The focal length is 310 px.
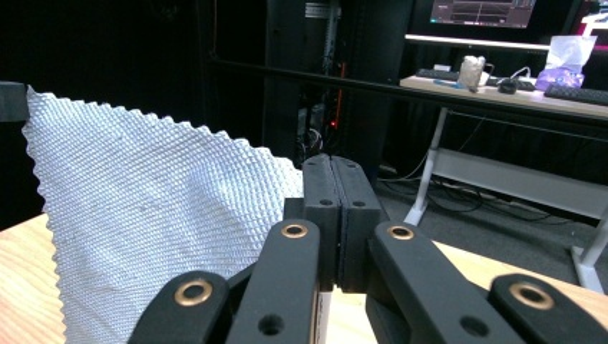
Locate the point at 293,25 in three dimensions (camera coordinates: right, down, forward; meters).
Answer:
(-0.051, -0.734, 1.554)

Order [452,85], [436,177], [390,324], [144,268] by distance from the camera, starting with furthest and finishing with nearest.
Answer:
[436,177] > [452,85] > [144,268] > [390,324]

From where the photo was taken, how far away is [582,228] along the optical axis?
1.647m

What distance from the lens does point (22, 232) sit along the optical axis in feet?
1.499

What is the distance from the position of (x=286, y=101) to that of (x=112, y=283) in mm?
1481

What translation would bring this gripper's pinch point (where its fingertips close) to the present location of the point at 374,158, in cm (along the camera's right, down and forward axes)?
(36.3, -7.6, 150.9)

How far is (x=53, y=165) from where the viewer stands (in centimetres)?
19.0

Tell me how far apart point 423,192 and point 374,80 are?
64.1 centimetres

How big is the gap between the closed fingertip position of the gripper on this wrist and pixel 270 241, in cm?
4.8

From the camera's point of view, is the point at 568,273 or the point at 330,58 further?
the point at 330,58

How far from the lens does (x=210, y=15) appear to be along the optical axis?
4.493 ft

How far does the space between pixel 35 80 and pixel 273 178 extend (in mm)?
1279

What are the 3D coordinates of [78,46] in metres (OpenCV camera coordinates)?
(-0.795, -0.442, 1.091)

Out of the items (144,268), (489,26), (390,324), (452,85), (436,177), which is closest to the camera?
(390,324)

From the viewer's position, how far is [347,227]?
3.14 inches

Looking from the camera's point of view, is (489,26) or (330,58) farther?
(330,58)

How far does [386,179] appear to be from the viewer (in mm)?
2020

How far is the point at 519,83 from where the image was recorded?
1.155 m

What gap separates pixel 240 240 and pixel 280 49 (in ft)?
5.194

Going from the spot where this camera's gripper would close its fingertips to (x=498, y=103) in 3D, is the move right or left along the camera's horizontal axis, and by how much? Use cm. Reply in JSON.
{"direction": "right", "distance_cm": 55.3}

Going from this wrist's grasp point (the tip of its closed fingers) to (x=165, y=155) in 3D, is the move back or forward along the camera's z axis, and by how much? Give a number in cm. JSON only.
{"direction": "forward", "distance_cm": 5.4}

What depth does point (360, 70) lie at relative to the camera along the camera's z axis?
185.9cm

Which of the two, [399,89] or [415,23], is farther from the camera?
[415,23]

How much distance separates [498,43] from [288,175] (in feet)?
4.944

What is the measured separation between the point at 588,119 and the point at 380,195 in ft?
3.773

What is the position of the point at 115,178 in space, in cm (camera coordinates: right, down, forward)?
(-10.8, 0.4, 17.8)

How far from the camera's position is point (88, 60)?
44.51 inches
